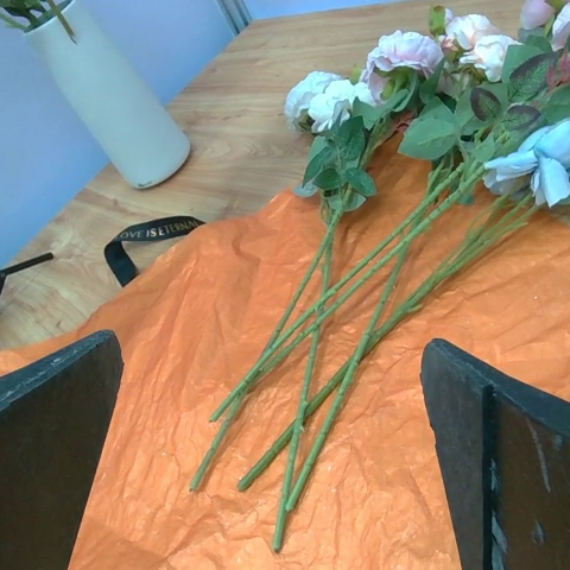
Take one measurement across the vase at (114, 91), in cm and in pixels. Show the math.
Physical span: about 8.5 cm
Opposite edges: (80, 118), (138, 74)
Apparent span = sqrt((138 - 80)^2 + (118 - 74)^2) = 73 px
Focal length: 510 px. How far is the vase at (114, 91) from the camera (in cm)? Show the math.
Depth = focal length * physical span / apparent span = 510 * 8.5 / 73 = 59.4 cm
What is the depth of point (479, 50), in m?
0.45
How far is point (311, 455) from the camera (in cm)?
32.8
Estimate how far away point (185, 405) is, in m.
0.40
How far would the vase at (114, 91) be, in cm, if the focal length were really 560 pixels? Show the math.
Depth = focal length * physical span / apparent span = 560 * 8.5 / 73 = 65.2 cm
